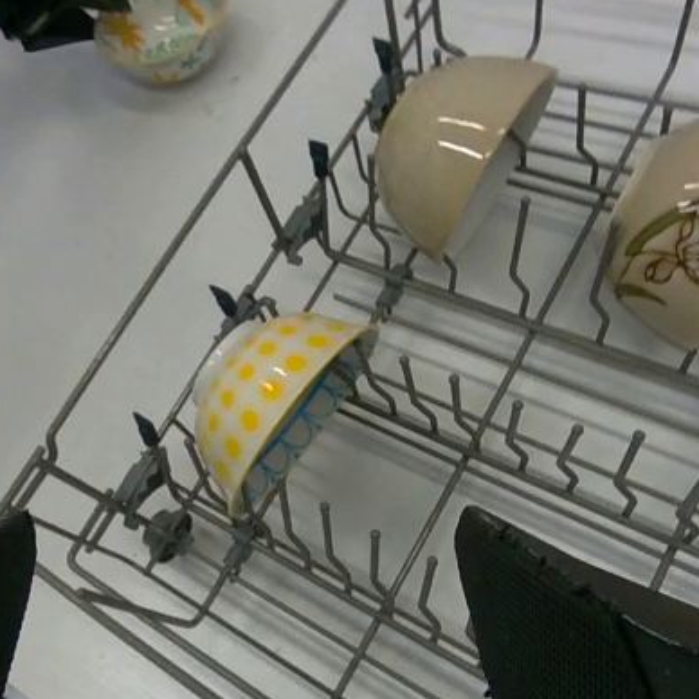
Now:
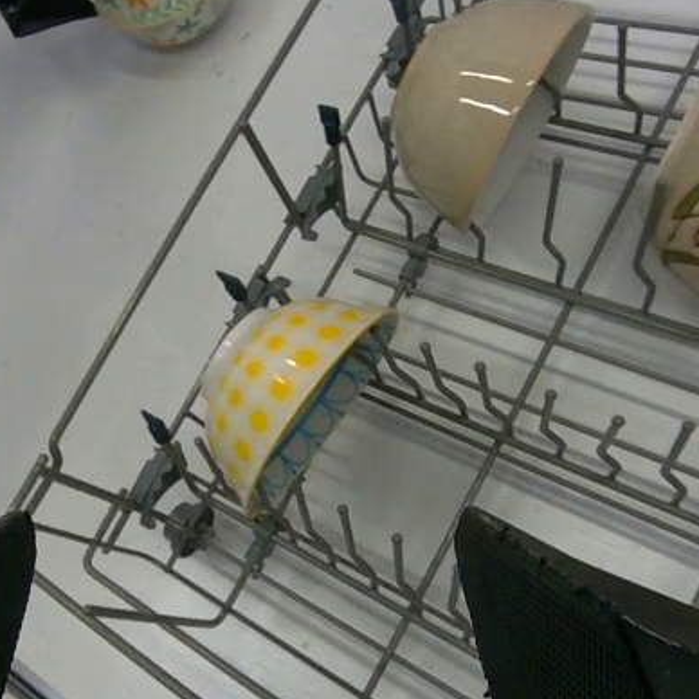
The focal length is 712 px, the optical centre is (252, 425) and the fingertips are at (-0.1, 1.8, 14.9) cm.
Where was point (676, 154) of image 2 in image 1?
[628, 199]
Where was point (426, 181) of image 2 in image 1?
[405, 214]
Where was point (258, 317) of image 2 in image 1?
[248, 328]
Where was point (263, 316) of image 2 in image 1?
[254, 327]
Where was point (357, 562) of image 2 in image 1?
[334, 566]
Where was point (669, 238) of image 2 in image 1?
[622, 273]
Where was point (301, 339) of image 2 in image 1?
[292, 346]
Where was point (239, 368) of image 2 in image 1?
[232, 372]
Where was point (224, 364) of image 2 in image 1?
[217, 369]
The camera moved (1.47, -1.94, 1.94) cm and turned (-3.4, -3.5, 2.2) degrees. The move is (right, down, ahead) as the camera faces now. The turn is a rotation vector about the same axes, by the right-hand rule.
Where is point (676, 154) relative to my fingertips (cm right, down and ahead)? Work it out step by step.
Match in image 1: (628, 199)
Lens distortion: small
Corrected for the turn = (628, 199) rotated by (3.4, 3.5, -2.2) degrees = (684, 126)
Parallax in y = 126 − 154 = -28 px
Pixels from centre = 126 − 425 = -299 px
Depth = (focal length × move down − pixels from centre × move ahead) / parallax = (712 × (-1.94) − (-299) × 1.94) / (-28) = (-1381.28 − (-580.06)) / (-28) = -801.22 / (-28) = 28.6 cm
Right of the camera ≈ 17.3 cm
Down from the camera ≈ -11.1 cm
Offset = (right, down, depth) − fingertips = (17.3, -11.1, 28.6) − (-0.1, 1.8, 14.9) = (17.4, -12.9, 13.7) cm
Between the fingers? no
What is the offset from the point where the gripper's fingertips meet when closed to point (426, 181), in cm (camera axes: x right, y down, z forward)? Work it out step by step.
Match in image 1: (405, 214)
Lens distortion: small
Corrected for the turn = (405, 214) rotated by (3.4, 3.5, -2.2) degrees = (445, 157)
Parallax in y = 157 − 181 = -24 px
Pixels from centre = 157 − 425 = -268 px
Depth = (focal length × move down − pixels from centre × move ahead) / parallax = (712 × (-1.94) − (-268) × 1.94) / (-24) = (-1381.28 − (-519.92)) / (-24) = -861.36 / (-24) = 35.9 cm
Right of the camera = (x − centre x) × depth / focal length = (426 − 252) × 35.9 / 712 = 8.8 cm
Down from the camera = (y − centre y) × depth / focal length = (181 − 425) × 35.9 / 712 = -12.3 cm
Offset = (right, down, depth) − fingertips = (8.8, -12.3, 35.9) − (-0.1, 1.8, 14.9) = (8.9, -14.1, 21.0) cm
Between the fingers? no
